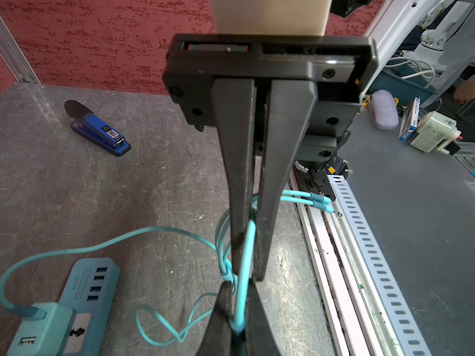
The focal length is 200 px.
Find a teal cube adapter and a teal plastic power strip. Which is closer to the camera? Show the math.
Teal cube adapter: pixel (40, 335), depth: about 18.6 cm
Teal plastic power strip: pixel (88, 294), depth: about 24.7 cm
Compare the depths: 18.6 < 24.7
Answer: teal cube adapter
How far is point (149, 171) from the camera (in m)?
0.414
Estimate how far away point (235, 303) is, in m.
0.071
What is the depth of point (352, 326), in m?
0.286
